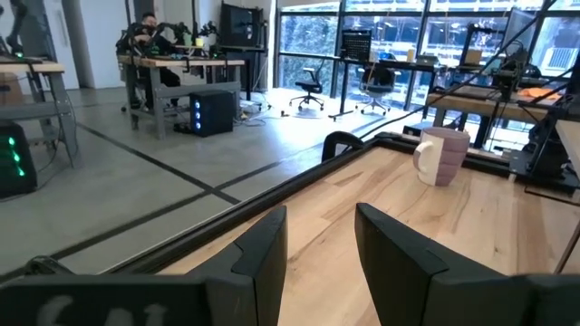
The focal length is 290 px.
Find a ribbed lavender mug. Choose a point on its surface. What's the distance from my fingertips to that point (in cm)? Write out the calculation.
Where the fingertips would meet: at (320, 217), depth ≈ 11.0 cm
Ribbed lavender mug: at (441, 148), depth ≈ 54.3 cm
Ahead = object depth - fingertip depth = 54.3 - 11.0 = 43.3 cm
Right of the fingertips ≈ 26.6 cm
Down from the fingertips ≈ -5.1 cm
Straight-line distance = sqrt(ahead^2 + right^2 + down^2) = sqrt(43.3^2 + 26.6^2 + (-5.1)^2) = 51.1 cm
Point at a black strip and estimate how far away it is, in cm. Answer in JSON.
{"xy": [140, 154], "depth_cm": 273.7}
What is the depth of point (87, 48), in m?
4.476
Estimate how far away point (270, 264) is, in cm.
7.1
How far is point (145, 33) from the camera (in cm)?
283.9
